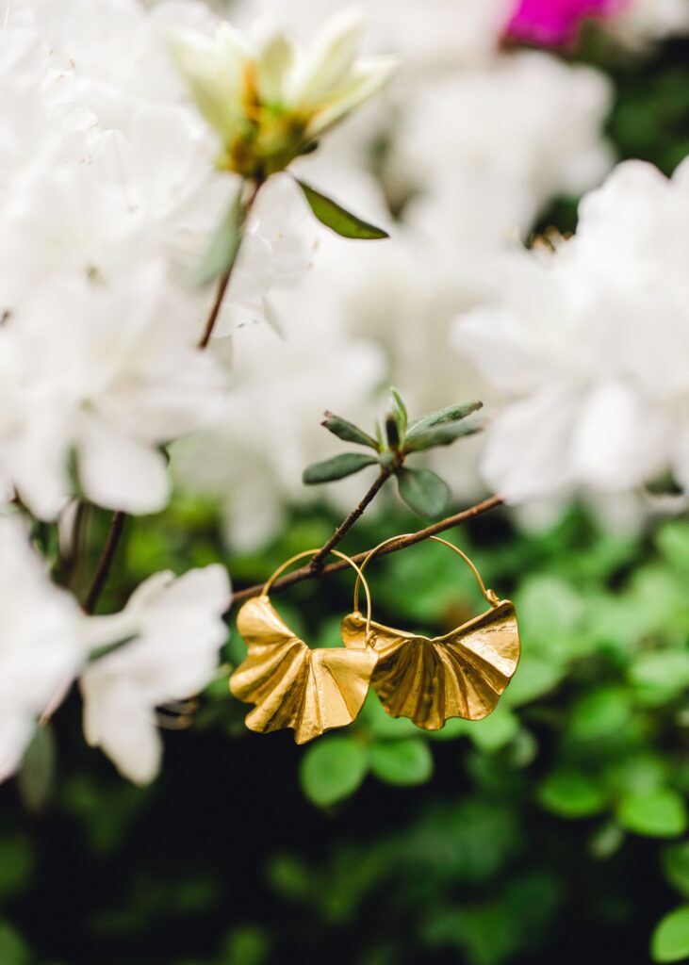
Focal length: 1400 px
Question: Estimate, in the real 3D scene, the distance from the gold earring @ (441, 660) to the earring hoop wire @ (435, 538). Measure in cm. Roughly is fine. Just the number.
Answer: 3

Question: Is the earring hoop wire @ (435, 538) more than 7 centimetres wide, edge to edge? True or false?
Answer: false

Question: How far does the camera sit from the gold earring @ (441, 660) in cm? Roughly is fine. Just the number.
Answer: 31

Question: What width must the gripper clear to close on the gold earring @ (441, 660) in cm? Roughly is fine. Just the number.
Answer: 4

